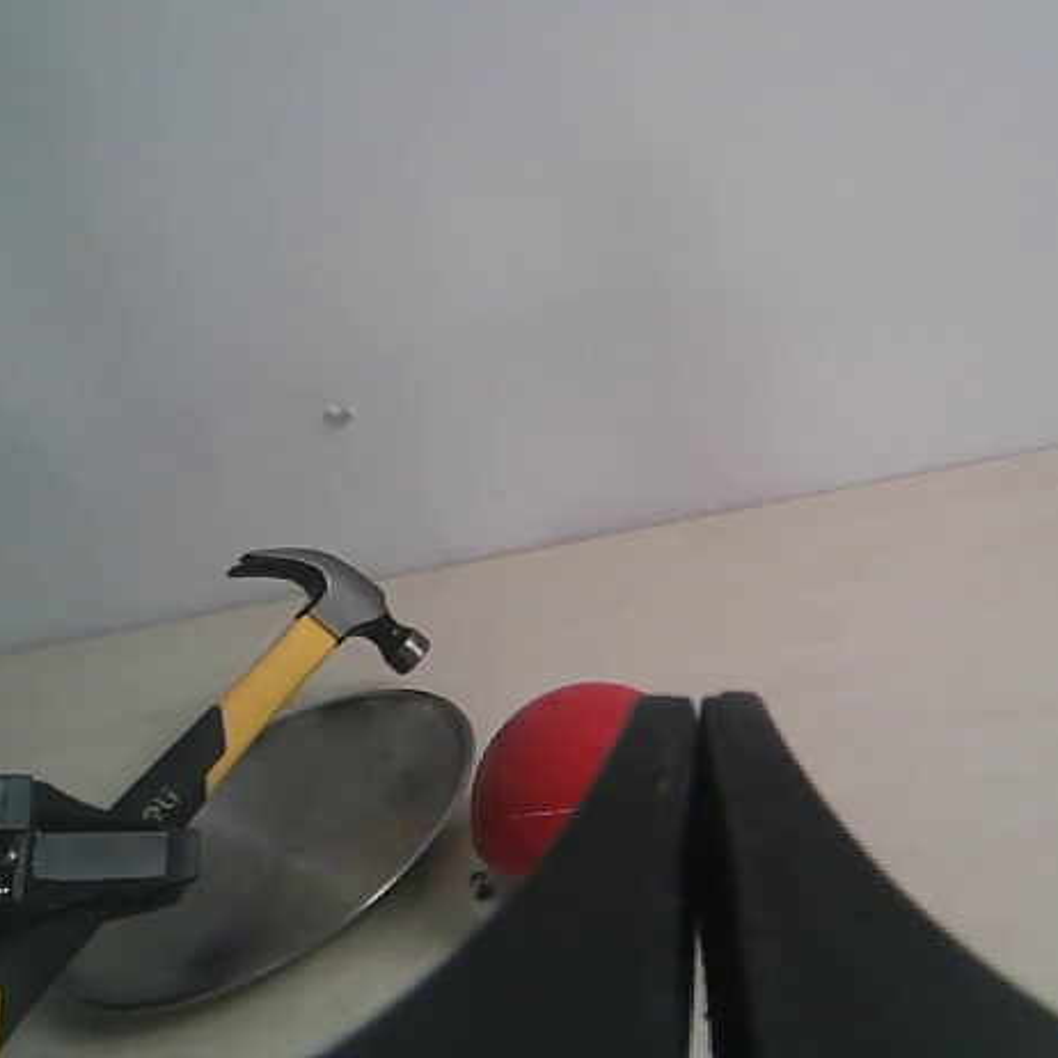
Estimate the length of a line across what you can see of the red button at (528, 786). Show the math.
True size: about 7.4 cm
Edge pixels: (486, 862), (587, 682)
Size in the image = sqrt((587 - 486)^2 + (862 - 682)^2) = 206 px
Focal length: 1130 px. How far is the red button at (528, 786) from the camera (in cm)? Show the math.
Distance = focal length * true size / size in the image = 1130 * 7.4 / 206 = 40.6 cm
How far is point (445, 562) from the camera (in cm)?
78.7
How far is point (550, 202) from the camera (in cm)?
63.6
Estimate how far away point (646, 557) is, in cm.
70.2
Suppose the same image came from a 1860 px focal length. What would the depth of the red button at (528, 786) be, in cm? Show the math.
Distance = focal length * true size / size in the image = 1860 * 7.4 / 206 = 66.8 cm
